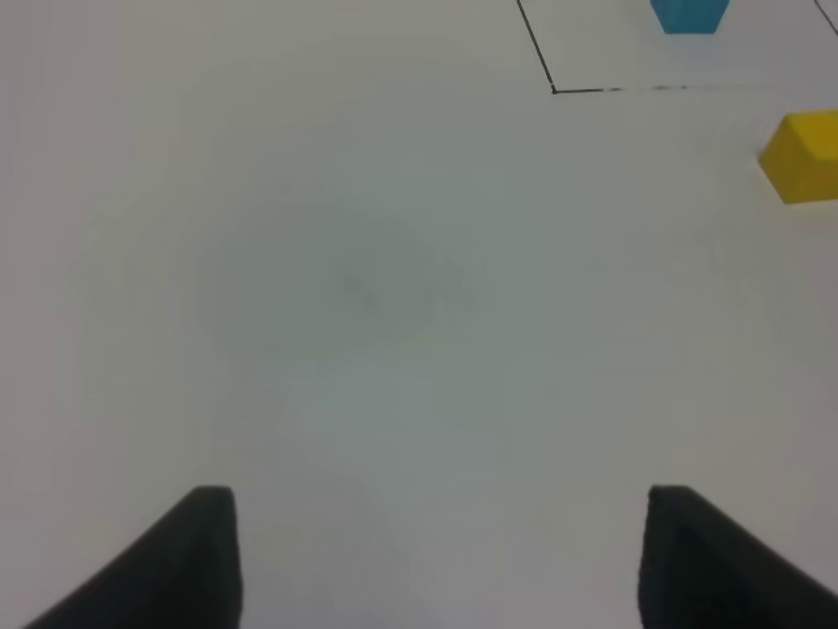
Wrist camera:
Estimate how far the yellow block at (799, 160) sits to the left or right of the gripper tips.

21.8 cm to the right

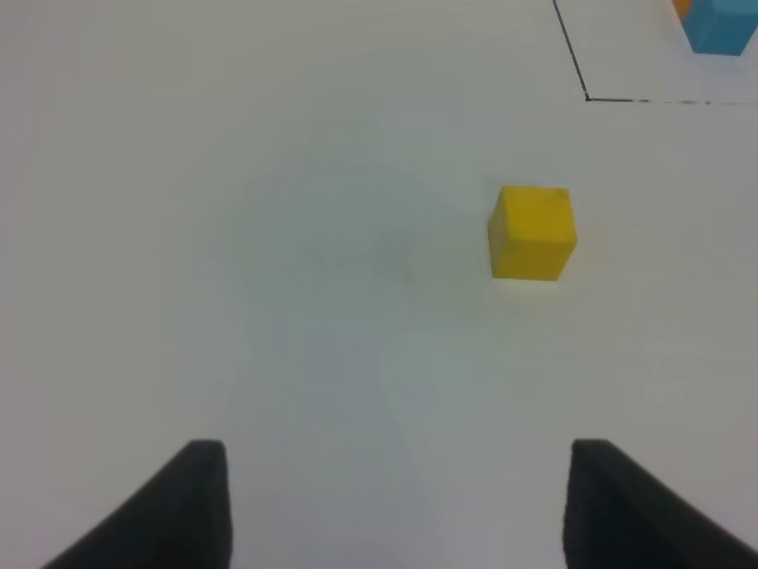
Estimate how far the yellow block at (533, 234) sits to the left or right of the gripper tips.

7.9 cm to the right

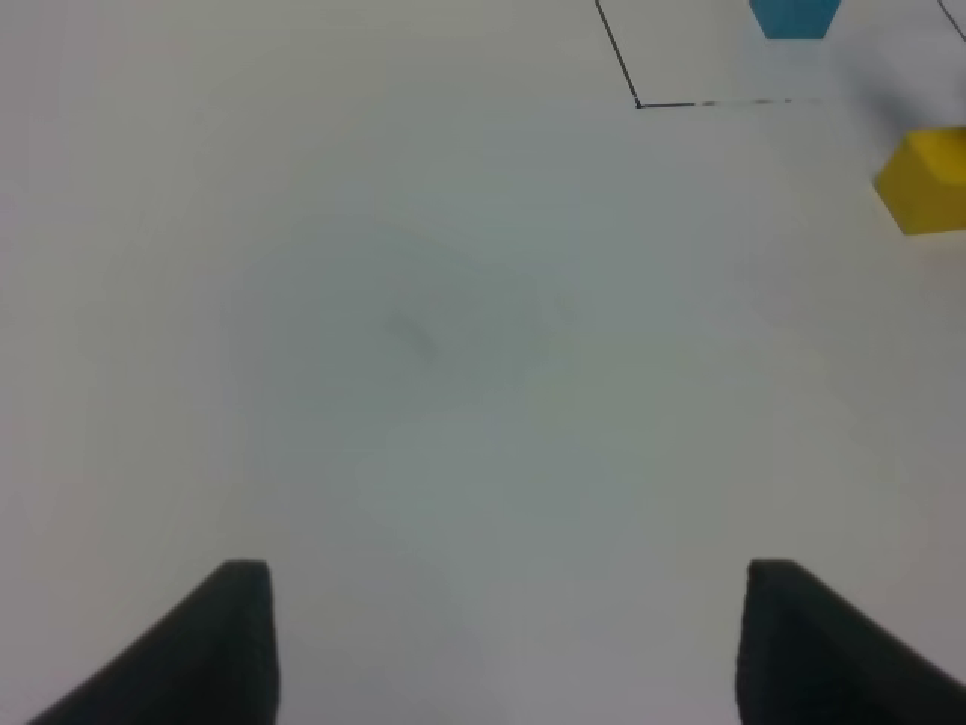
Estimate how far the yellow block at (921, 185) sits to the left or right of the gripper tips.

21.8 cm to the right

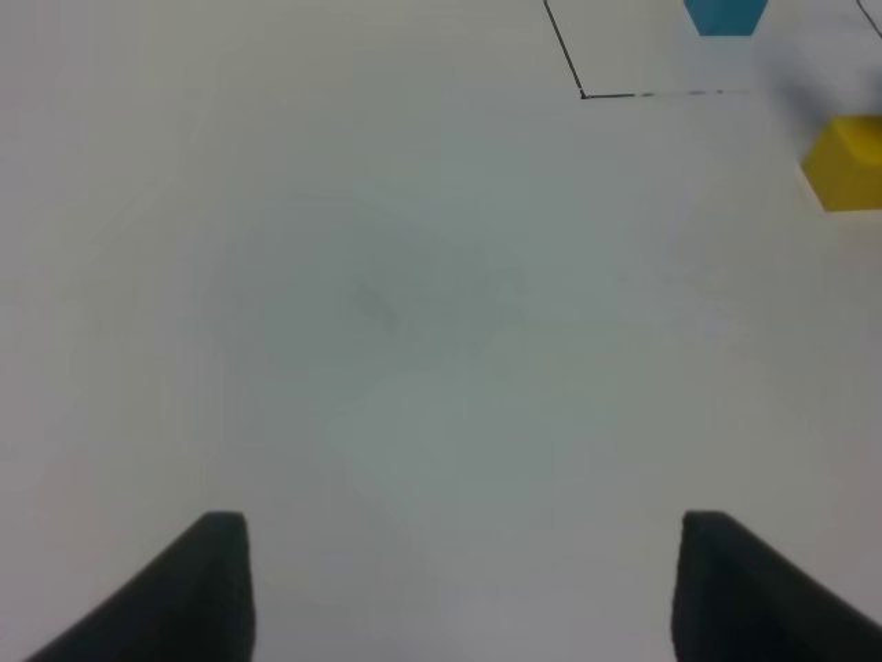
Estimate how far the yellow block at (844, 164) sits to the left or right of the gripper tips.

21.8 cm to the right

